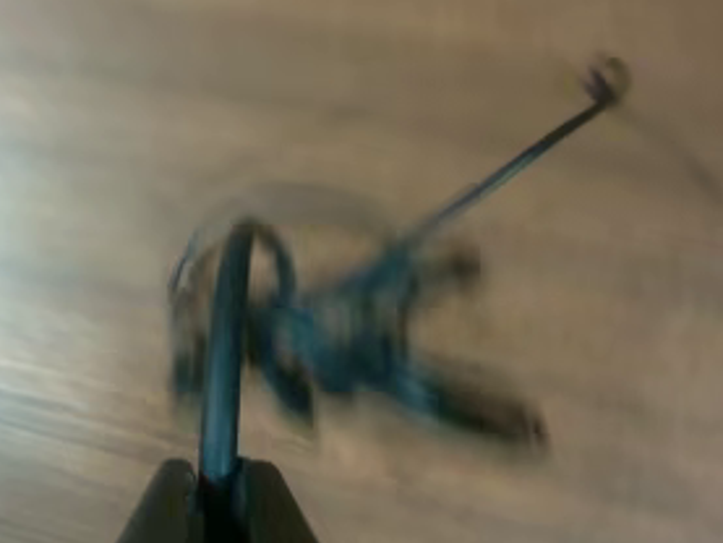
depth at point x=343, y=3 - 0.411m.
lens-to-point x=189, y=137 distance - 0.393m.
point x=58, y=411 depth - 0.363m.
